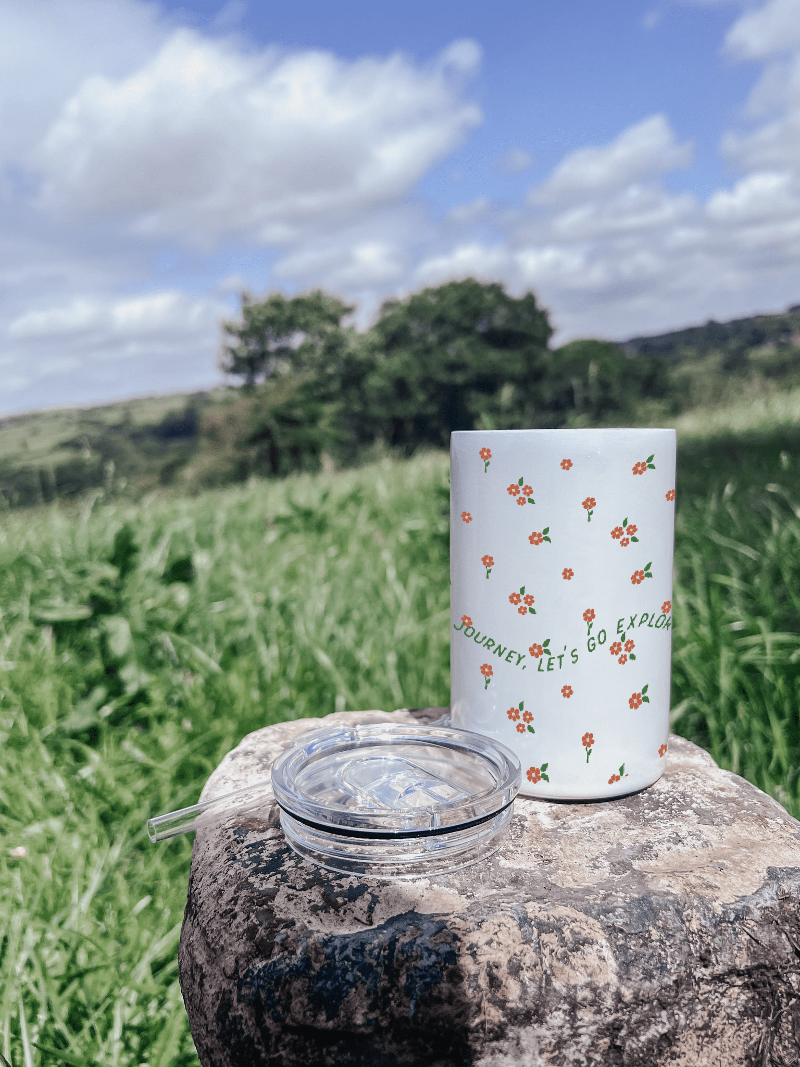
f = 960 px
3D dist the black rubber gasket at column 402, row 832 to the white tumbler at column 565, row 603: 3.5 inches
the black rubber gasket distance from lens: 11.0 inches
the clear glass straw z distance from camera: 13.4 inches
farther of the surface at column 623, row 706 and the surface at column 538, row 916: The surface at column 623, row 706
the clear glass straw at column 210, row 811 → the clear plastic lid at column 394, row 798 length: 2.9 inches
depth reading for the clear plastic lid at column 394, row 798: 12.1 inches
